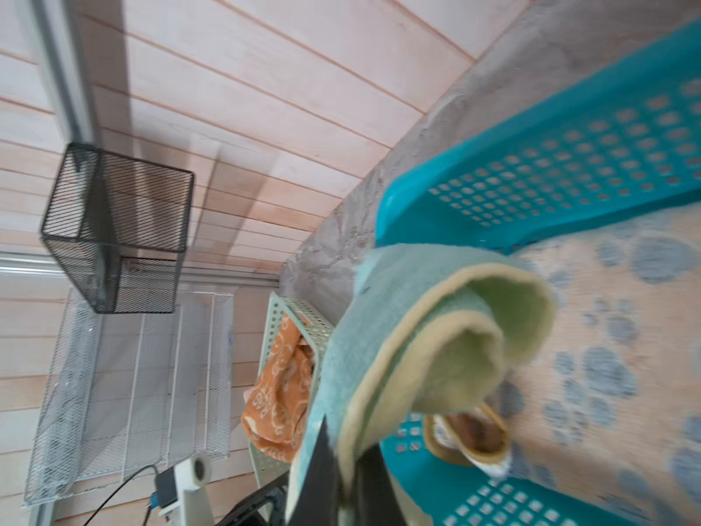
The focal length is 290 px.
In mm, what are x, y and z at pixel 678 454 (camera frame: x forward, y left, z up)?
(176, -189, -103)

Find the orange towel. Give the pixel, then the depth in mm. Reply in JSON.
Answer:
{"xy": [277, 391], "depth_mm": 552}

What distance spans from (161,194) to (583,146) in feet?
1.793

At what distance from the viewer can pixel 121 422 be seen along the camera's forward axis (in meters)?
0.603

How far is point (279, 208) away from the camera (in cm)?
56.6

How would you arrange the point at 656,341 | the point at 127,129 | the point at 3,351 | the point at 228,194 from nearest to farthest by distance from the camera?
the point at 656,341
the point at 127,129
the point at 228,194
the point at 3,351

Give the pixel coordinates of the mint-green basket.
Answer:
[277, 311]

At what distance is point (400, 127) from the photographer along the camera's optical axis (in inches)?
15.94

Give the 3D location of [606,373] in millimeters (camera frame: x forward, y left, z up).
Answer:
(205, -174, -70)

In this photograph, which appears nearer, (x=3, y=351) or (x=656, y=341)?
(x=656, y=341)

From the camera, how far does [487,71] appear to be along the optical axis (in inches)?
11.93

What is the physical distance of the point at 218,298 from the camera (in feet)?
2.242

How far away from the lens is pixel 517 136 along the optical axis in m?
0.167

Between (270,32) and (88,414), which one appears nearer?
(270,32)

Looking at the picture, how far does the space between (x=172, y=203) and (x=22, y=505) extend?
586 millimetres

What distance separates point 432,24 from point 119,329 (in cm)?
77.9

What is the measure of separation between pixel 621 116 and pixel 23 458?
3.075 ft

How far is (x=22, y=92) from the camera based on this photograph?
12.36 inches

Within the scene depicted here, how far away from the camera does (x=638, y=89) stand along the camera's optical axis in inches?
5.25
